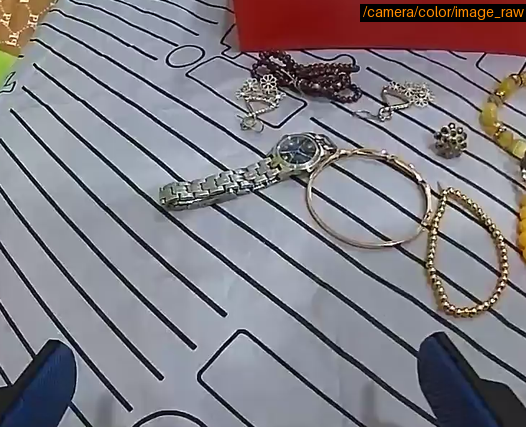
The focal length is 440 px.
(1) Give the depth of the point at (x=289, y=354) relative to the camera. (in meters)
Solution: 0.170m
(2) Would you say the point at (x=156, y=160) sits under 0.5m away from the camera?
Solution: yes
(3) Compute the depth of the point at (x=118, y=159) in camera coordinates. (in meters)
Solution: 0.233m
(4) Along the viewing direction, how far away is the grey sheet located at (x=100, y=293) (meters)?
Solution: 0.191m
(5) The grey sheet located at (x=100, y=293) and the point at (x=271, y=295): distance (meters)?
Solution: 0.079m
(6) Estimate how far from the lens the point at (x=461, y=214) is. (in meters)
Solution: 0.200m
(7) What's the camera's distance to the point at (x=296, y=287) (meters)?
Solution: 0.186m
